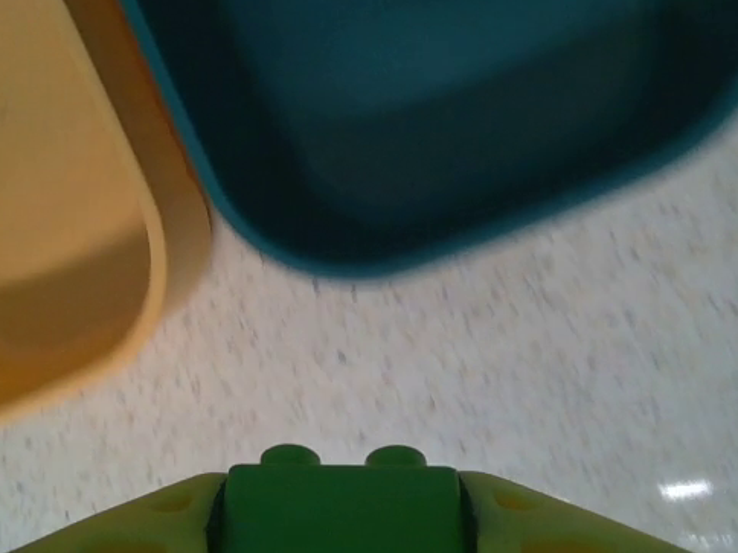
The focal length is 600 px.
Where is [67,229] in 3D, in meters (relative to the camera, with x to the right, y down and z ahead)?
(-0.135, -0.021, 0.260)

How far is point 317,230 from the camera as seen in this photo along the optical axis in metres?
0.22

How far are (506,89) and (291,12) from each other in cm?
8.6

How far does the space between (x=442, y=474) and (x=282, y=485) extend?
0.069 ft

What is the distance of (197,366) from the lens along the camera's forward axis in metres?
0.27

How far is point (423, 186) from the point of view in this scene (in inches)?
9.04

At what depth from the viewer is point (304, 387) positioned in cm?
25.8

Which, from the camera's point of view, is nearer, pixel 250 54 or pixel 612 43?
pixel 612 43

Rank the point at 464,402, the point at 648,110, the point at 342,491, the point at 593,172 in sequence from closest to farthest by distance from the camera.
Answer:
the point at 342,491, the point at 593,172, the point at 648,110, the point at 464,402

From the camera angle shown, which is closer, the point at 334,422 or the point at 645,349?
the point at 645,349

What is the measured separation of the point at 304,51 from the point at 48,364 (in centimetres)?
18.2

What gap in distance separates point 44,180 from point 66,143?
0.066ft

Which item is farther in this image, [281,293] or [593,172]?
[281,293]

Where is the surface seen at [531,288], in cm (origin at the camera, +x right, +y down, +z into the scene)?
(6.2, 0.5, 23.4)

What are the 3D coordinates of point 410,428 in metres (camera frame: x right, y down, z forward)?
(0.017, 0.064, 0.252)

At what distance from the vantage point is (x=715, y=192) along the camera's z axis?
0.714ft

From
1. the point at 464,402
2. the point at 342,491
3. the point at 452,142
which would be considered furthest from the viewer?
the point at 464,402

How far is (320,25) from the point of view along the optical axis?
22.6 cm

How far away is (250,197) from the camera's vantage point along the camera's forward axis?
194 mm

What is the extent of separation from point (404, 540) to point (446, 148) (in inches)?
6.90

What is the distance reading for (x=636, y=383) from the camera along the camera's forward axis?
233 mm

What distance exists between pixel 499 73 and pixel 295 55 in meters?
0.08

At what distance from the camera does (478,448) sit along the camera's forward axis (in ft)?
0.82
